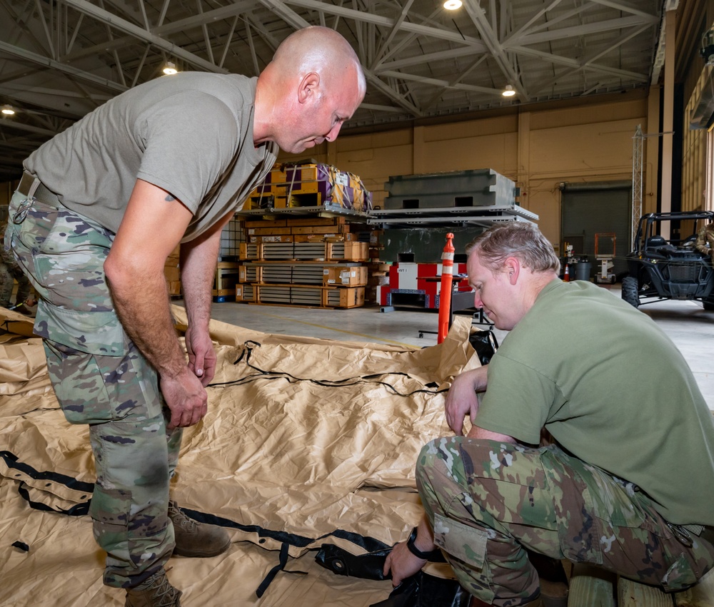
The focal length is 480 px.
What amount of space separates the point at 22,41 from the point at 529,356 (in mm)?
14573

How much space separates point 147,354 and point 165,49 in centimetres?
1181

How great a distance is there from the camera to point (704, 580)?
1.27m

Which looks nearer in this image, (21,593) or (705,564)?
(705,564)

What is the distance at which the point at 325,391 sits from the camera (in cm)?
316

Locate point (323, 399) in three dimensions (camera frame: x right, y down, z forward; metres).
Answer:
(-0.22, 0.61, 3.07)

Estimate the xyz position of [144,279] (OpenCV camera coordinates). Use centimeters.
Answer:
(-49, -5, 110)

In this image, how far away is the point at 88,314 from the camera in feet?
4.10

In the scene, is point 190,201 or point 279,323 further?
point 279,323

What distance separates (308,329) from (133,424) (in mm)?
5266

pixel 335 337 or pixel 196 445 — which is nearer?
pixel 196 445

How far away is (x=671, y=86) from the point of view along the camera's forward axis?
1193 centimetres

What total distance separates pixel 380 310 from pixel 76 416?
7613 millimetres

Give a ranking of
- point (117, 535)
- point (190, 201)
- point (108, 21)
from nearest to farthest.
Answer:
point (190, 201)
point (117, 535)
point (108, 21)

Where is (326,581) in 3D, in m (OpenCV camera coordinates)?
(-0.10, 0.94, 1.62)

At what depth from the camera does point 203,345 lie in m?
1.76

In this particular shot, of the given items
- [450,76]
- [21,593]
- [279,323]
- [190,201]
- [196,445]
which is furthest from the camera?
[450,76]

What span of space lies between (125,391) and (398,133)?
56.9ft

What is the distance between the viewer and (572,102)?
15039mm

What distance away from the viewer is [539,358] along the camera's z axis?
1143 mm

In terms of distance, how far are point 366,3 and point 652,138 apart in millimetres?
9244

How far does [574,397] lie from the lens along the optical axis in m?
1.17

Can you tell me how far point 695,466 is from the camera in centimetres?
111
